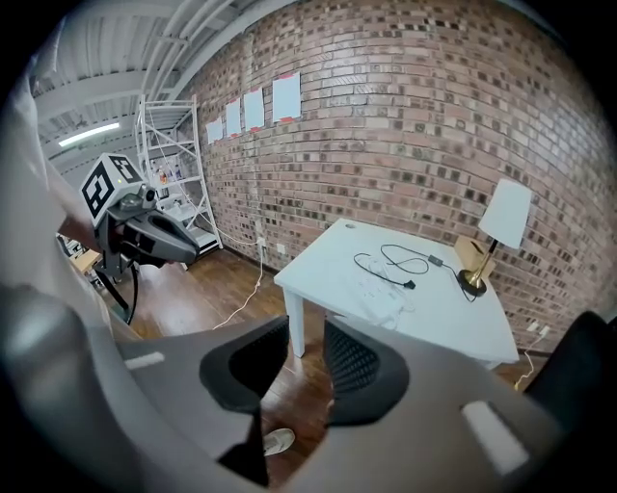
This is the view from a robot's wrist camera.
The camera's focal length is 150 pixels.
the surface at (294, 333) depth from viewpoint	64.6 centimeters.
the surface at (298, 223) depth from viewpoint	105.9 centimeters.
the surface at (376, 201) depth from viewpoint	72.0 centimeters.
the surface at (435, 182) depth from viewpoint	52.4 centimeters.
